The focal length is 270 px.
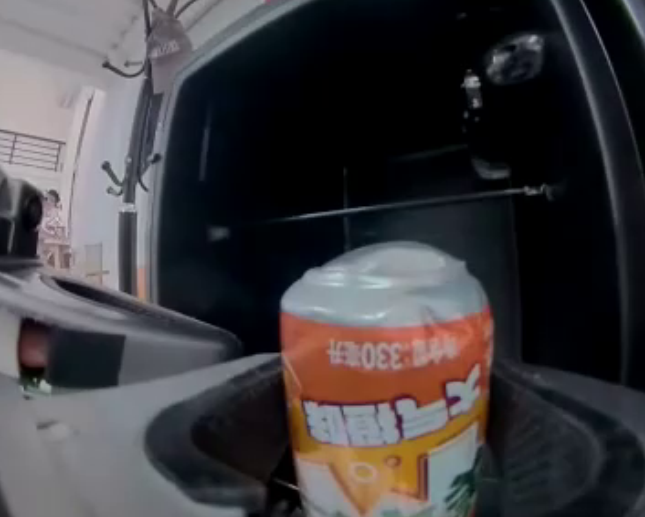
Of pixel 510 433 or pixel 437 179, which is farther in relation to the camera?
pixel 437 179

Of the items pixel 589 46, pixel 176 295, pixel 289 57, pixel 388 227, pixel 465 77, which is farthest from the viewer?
pixel 388 227

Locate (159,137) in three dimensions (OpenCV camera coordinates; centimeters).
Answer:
(-17.2, -11.6, 25.9)

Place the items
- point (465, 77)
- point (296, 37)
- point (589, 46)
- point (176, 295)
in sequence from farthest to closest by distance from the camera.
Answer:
1. point (176, 295)
2. point (296, 37)
3. point (465, 77)
4. point (589, 46)

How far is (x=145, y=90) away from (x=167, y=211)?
2.196 ft

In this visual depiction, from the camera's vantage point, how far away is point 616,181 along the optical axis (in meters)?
0.063

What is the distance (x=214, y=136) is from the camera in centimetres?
28.4

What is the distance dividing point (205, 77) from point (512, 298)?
1.525ft

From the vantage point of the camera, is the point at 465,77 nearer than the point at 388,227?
Yes

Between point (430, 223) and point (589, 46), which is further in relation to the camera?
point (430, 223)

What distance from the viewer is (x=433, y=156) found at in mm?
391

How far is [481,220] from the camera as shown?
0.356 m

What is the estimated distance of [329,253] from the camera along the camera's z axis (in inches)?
17.96

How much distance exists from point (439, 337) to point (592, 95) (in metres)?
0.115

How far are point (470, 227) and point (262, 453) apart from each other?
0.387 m

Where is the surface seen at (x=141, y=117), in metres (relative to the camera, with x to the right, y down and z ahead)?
(-0.511, -0.358, 0.662)

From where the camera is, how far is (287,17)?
0.543ft

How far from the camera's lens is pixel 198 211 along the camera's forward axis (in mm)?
276

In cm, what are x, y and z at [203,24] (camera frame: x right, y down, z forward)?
(-91.6, -154.7, 151.1)

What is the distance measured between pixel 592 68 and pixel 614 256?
0.080 meters

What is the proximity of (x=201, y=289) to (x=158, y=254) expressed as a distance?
0.179 feet

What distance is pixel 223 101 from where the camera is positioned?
0.902ft

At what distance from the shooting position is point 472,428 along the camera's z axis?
0.062m
